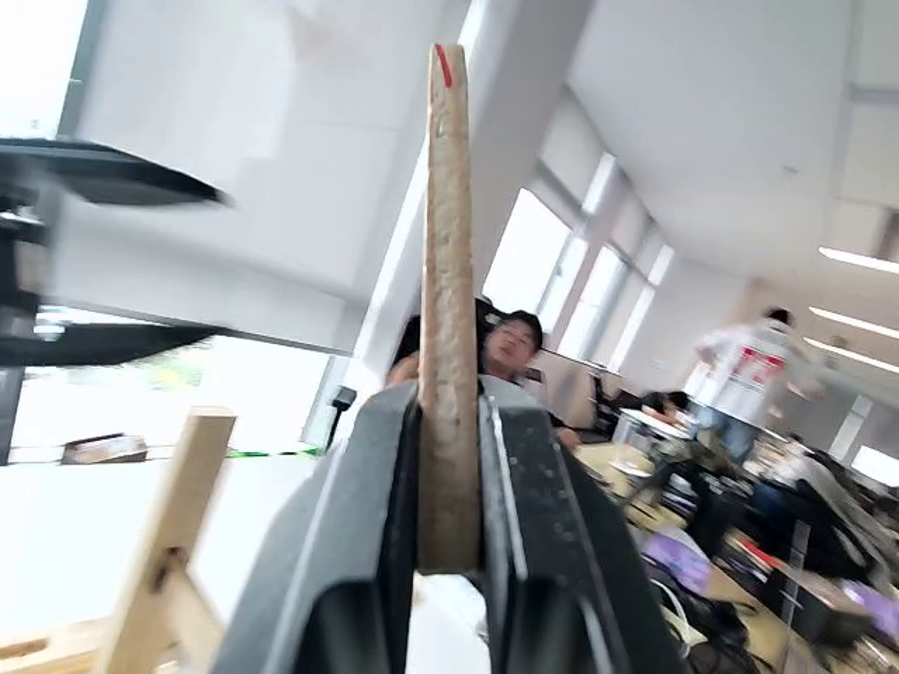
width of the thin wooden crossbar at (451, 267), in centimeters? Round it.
1
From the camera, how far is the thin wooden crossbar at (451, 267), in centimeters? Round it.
9
